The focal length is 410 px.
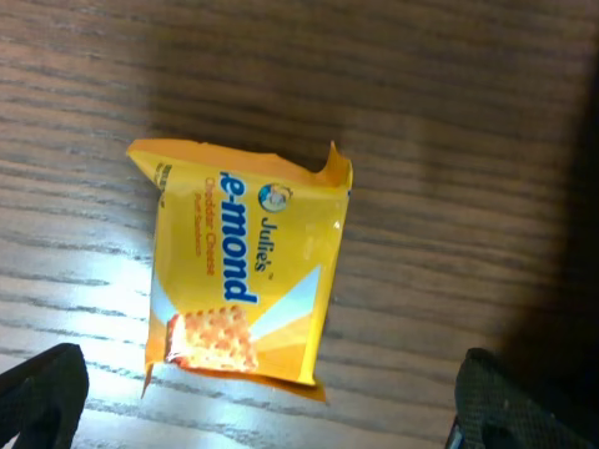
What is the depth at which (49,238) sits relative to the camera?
0.123m

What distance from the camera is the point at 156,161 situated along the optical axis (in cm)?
10.3

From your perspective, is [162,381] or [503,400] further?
[162,381]

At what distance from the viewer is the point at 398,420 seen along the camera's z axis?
0.517 feet

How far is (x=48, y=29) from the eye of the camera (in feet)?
0.355

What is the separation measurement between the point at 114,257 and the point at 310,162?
70mm

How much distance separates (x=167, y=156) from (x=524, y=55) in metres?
0.111

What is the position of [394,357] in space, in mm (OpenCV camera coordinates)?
(34, 48, 150)

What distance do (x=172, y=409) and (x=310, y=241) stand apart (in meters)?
0.088

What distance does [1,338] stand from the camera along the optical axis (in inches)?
5.09

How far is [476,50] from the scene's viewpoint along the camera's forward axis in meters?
0.125

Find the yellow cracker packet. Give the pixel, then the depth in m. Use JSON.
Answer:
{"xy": [241, 282], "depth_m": 0.106}

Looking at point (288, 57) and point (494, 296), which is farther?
point (494, 296)

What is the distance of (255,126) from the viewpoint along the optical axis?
12.2cm

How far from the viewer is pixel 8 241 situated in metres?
0.121

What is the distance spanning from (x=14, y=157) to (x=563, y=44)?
0.557ft

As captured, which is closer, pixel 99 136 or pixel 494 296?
pixel 99 136

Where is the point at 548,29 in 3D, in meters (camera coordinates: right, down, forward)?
(0.074, -0.059, 0.126)
